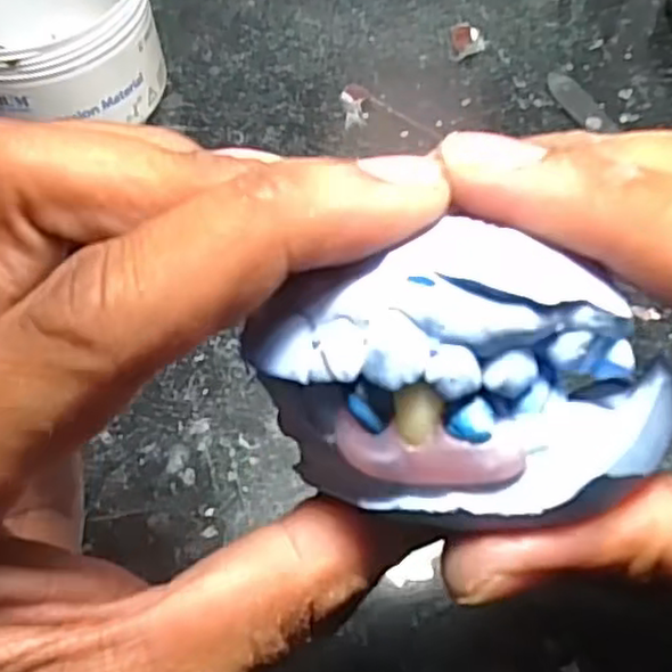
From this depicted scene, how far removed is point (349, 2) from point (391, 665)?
308 millimetres

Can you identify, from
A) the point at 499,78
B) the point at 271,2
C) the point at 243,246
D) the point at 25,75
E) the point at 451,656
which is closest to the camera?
the point at 243,246

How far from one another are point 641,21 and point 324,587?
0.348 meters

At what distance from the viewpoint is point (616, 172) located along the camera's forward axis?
0.100 meters

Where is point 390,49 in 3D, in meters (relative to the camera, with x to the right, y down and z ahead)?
(0.026, -0.138, 0.367)

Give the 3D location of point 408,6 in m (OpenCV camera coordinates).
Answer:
(0.037, -0.167, 0.384)

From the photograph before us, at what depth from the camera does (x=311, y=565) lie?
0.116m

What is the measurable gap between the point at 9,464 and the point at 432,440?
2.11 inches

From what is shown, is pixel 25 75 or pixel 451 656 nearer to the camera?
pixel 451 656

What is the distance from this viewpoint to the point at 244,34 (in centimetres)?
37.7

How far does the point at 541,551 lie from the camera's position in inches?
4.25

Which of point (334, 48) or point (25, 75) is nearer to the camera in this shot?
point (25, 75)

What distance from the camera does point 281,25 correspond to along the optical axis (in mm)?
380

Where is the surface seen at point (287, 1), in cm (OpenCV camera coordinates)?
(-2.5, -17.2, 38.9)

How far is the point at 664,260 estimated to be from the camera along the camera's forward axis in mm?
98

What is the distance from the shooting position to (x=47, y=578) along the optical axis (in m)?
0.115

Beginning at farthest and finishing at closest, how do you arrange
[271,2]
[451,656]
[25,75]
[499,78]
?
[271,2]
[499,78]
[25,75]
[451,656]

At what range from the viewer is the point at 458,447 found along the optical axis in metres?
0.104

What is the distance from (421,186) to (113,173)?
0.044 metres

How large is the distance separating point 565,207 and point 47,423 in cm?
7.0

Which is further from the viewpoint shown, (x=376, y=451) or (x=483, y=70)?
(x=483, y=70)

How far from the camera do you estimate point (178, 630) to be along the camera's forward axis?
116 mm
